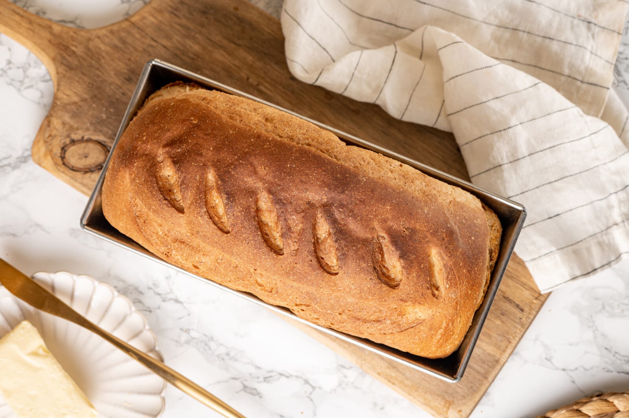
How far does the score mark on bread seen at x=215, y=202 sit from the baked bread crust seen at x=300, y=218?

6.0 centimeters

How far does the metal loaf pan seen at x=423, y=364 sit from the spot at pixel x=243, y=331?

16.9 centimeters

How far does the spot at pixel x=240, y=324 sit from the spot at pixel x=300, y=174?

18.6 centimeters

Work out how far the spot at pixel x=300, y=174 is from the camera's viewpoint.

39.2 centimeters

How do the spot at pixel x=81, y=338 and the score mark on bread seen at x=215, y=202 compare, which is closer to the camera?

the score mark on bread seen at x=215, y=202

